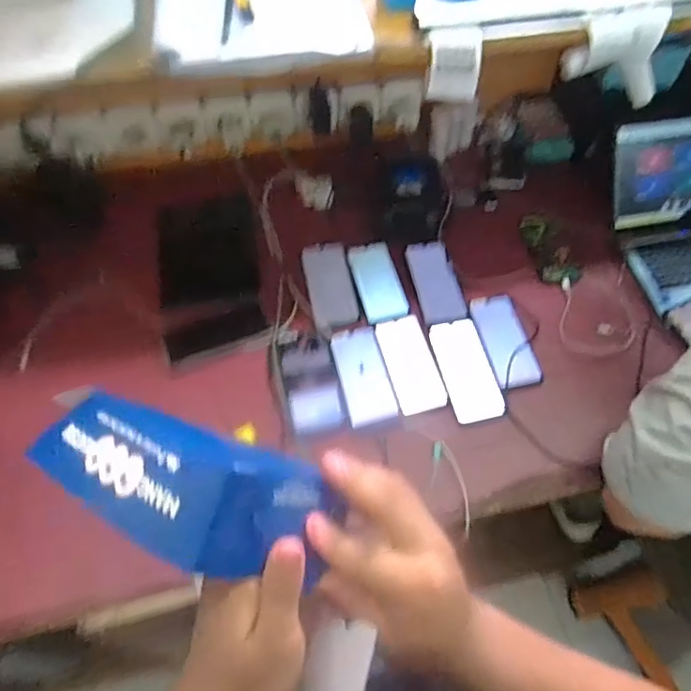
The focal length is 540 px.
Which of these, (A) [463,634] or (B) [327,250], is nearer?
(A) [463,634]

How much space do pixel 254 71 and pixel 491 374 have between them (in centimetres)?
53.6

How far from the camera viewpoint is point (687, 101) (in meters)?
0.985

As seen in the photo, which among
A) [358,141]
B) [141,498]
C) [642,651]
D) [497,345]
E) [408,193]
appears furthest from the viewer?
[642,651]

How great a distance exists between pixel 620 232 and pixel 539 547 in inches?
32.91

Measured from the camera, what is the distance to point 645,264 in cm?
92.4

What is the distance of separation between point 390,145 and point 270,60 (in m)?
0.549

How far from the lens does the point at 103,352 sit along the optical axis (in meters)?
0.896

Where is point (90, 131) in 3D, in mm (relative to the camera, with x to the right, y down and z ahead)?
(-457, -393, 999)

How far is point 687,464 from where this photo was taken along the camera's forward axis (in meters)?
0.594

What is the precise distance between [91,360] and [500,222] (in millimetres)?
753

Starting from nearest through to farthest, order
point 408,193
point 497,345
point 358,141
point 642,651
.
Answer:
point 497,345 → point 408,193 → point 358,141 → point 642,651

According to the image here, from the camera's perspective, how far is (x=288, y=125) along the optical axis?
3.357 ft

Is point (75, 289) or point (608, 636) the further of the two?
point (608, 636)

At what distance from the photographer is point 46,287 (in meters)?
0.922

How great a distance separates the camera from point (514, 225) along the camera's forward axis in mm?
1004

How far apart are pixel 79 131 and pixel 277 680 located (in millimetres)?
987

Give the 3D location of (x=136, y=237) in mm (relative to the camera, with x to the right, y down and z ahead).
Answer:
(-355, -192, 958)

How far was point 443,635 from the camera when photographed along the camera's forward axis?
352 mm

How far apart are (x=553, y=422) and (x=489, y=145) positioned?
61.2cm

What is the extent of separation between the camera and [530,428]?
2.647 ft

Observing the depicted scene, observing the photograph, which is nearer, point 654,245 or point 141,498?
point 141,498

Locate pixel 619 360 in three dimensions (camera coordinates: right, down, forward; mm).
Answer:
(448, 22, 855)
